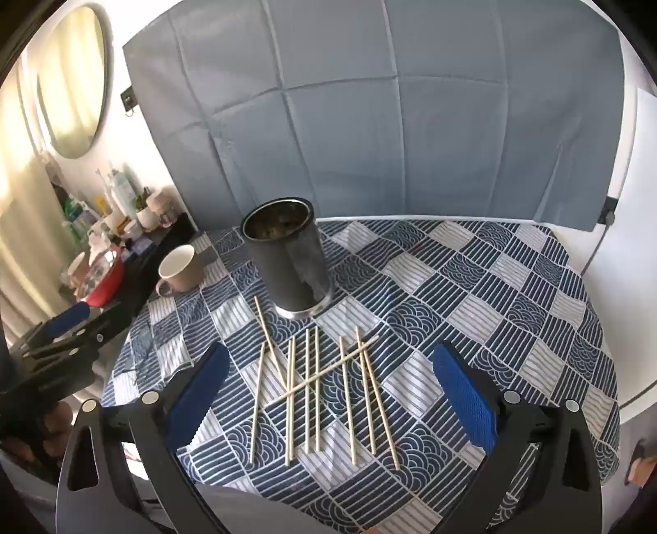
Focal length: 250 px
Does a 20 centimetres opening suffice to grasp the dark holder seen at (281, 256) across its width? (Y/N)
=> Y.
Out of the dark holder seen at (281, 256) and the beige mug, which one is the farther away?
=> The beige mug.
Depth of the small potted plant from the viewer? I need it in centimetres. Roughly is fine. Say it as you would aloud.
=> Fifty-nine centimetres.
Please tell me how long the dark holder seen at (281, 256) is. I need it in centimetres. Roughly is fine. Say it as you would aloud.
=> Twenty centimetres.
